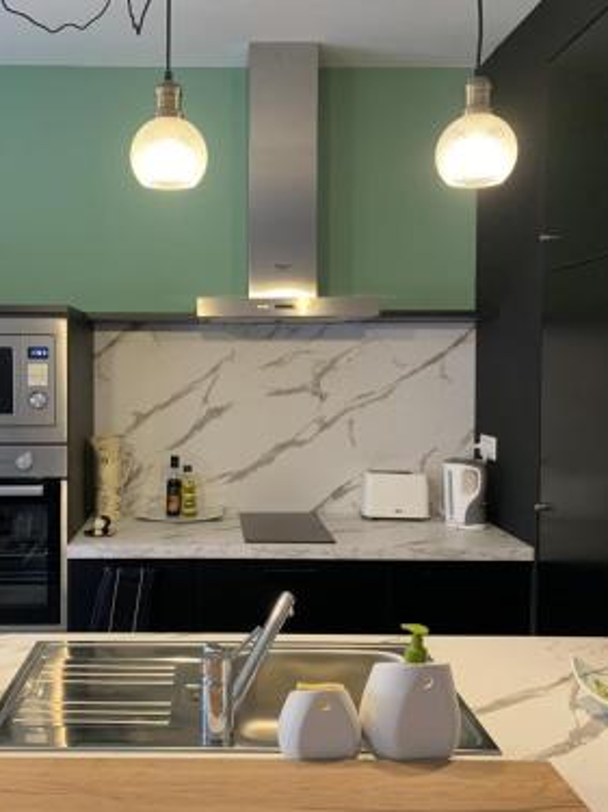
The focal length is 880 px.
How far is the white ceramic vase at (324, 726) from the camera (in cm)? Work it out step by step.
Edge pixels: (277, 724), (360, 724)
Real size ≈ 12.1 cm
Size in pixels = 360 - 277 = 83 px
Depth = focal length · real size / size in pixels = 880 · 12.1 / 83 = 128.3 cm
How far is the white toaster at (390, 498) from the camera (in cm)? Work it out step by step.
Edge pixels: (360, 495), (429, 495)
Real size ≈ 26.0 cm
Size in pixels = 429 - 360 = 69 px
Depth = focal length · real size / size in pixels = 880 · 26.0 / 69 = 331.6 cm
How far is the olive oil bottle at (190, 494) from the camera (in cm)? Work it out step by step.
Edge pixels: (189, 464), (189, 517)
Real size ≈ 20.7 cm
Size in pixels = 517 - 464 = 53 px
Depth = focal length · real size / size in pixels = 880 · 20.7 / 53 = 343.7 cm
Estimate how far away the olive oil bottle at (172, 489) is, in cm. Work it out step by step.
Edge pixels: (173, 454), (173, 517)
Real size ≈ 24.3 cm
Size in pixels = 517 - 454 = 63 px
Depth = focal length · real size / size in pixels = 880 · 24.3 / 63 = 339.4 cm
